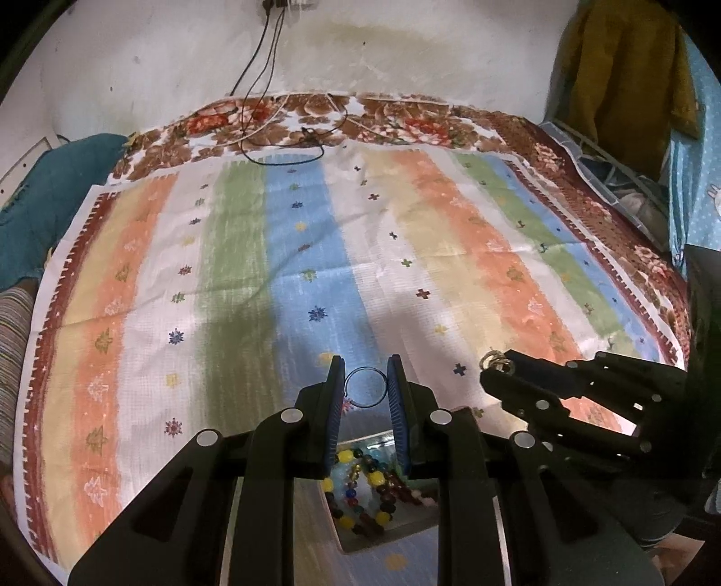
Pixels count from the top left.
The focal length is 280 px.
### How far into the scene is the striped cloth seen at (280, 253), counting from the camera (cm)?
38.6 cm

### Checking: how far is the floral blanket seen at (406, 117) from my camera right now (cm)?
73.7 cm

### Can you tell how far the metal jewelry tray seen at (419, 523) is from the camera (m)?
0.194 m

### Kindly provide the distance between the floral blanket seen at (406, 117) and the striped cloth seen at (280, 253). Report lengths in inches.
26.1 in

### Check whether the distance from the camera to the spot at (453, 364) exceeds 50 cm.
no

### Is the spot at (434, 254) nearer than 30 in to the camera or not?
yes

